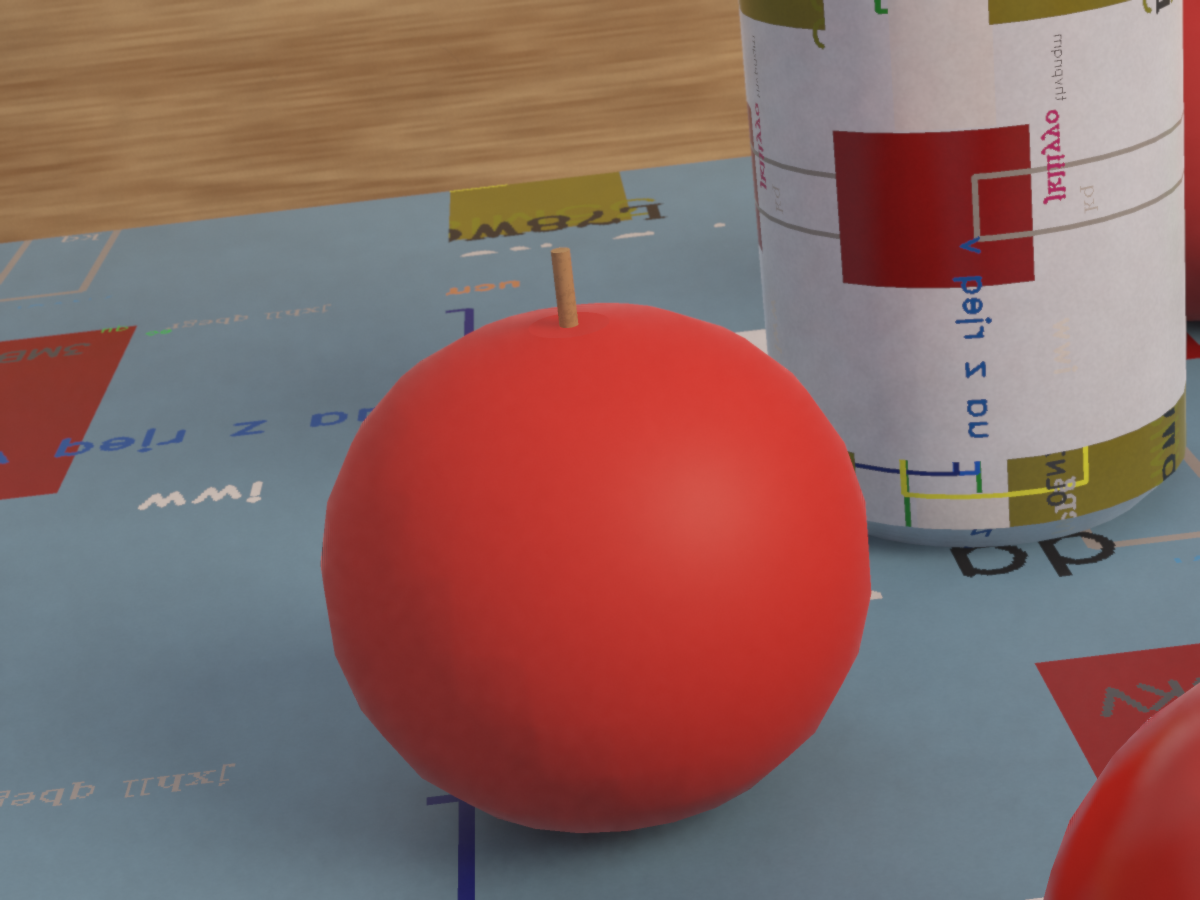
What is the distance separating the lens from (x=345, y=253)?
1.949 ft

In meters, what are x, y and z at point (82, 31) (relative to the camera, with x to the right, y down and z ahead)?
(-0.175, -0.141, 0.735)

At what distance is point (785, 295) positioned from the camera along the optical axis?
0.372 meters

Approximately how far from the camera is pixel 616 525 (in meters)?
0.261

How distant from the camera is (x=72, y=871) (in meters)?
0.303

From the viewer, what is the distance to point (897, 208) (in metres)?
0.348

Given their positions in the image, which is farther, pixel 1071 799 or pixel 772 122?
pixel 772 122

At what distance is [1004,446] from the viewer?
1.176 feet

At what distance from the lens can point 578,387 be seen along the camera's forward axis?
0.270 metres

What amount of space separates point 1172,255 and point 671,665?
0.146 metres

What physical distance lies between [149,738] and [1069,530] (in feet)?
0.513

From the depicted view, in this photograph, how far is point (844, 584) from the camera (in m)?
0.278

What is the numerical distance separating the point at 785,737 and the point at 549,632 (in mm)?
38

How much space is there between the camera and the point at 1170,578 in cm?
35.3

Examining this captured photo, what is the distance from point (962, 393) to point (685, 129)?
1.365ft

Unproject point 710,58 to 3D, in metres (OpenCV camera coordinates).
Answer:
(0.038, -0.135, 0.750)

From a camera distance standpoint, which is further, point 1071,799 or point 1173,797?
point 1071,799

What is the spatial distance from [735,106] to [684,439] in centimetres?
50.5

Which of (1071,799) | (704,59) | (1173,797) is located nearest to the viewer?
(1173,797)

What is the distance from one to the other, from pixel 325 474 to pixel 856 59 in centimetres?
15.1

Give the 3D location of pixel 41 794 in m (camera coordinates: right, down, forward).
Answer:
(-0.083, 0.051, 0.325)

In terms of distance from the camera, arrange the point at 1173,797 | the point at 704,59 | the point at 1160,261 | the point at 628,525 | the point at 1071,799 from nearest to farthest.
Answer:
the point at 1173,797
the point at 628,525
the point at 1071,799
the point at 1160,261
the point at 704,59

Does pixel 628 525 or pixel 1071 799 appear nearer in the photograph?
pixel 628 525
